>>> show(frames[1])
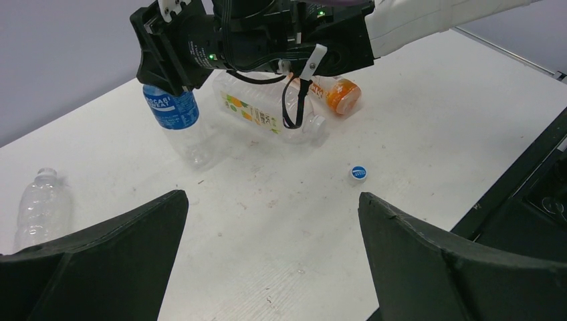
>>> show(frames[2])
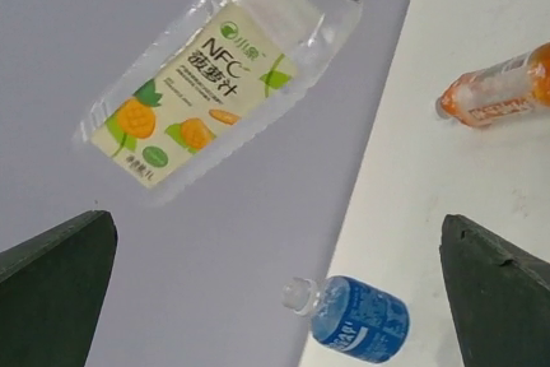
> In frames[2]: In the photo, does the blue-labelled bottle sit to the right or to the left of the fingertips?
right
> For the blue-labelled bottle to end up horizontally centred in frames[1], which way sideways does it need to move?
right
